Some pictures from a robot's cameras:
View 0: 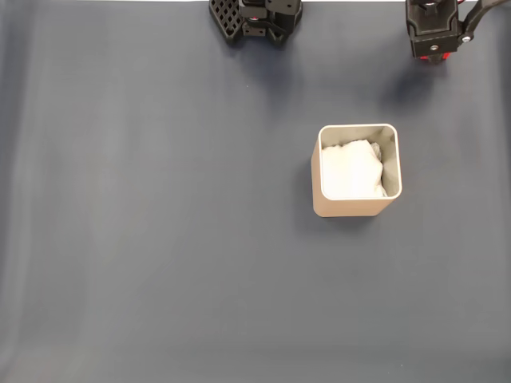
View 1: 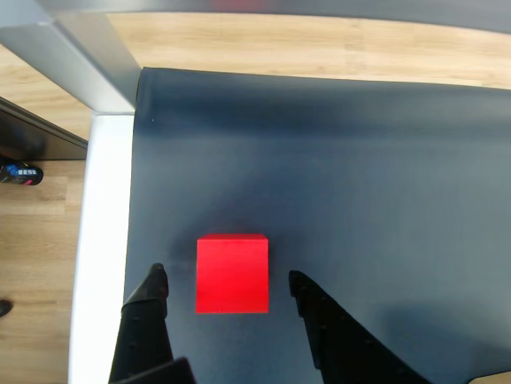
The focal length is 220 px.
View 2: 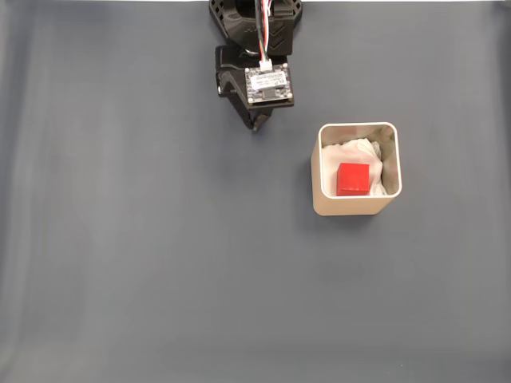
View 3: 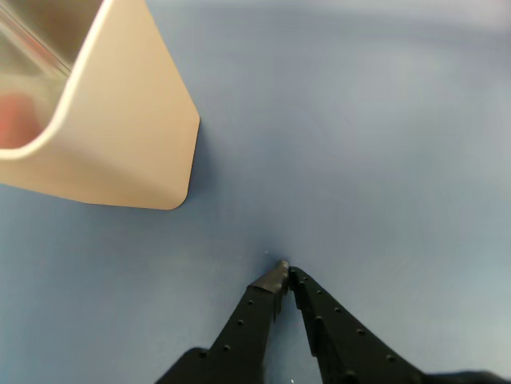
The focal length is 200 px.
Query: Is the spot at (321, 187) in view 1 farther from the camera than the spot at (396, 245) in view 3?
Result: yep
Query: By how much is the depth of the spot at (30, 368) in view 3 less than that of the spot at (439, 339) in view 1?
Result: 44 mm
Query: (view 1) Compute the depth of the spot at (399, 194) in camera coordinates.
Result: 195 mm
